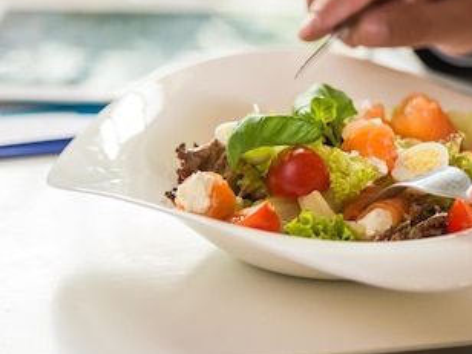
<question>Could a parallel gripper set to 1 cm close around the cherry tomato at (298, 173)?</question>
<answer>No</answer>
